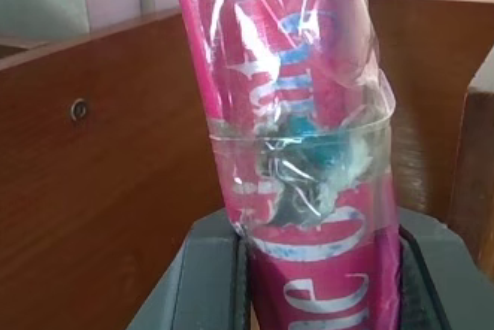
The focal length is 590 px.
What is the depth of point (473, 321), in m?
0.07
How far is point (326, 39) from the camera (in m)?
0.07
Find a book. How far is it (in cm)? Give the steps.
Pixel: (276, 102)
Opposite edges: (221, 183), (390, 150)
Span in the image = sqrt((390 - 221)^2 + (183 - 150)^2) = 172 px
Physical span ≈ 2.2 cm
Depth = focal length * physical span / span in the image = 590 * 2.2 / 172 = 7.5 cm
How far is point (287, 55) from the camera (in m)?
0.07
